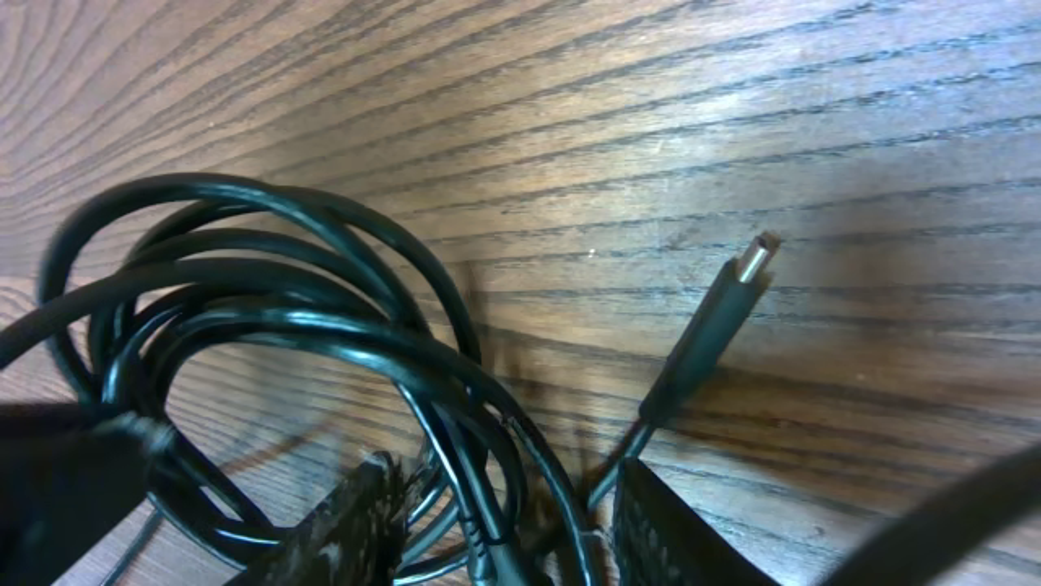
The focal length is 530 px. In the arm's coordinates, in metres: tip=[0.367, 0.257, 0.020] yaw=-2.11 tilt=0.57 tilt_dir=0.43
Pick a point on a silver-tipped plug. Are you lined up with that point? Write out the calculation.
Silver-tipped plug: at (753, 261)
Spot straight below the gripper: (563, 442)
Gap right in the picture ~ 0.035 m
Gap up in the picture ~ 0.039 m
Picture right, in the arm's axes = (cos(yaw), sin(yaw)) = (cos(-2.11), sin(-2.11)) = (-0.513, -0.858)
Picture up, in the arm's axes = (-sin(yaw), cos(yaw)) = (0.858, -0.513)
Move = gap right * picture right + gap up * picture up = 0.035 * (-0.513, -0.858) + 0.039 * (0.858, -0.513) = (0.016, -0.050) m
Target = tip + move = (0.367, 0.257) + (0.016, -0.050) = (0.383, 0.207) m
Distance to move = sqrt(0.016**2 + (-0.050)**2) = 0.052 m
Lined up (within 0.02 m)? 0.052 >= 0.02, so no
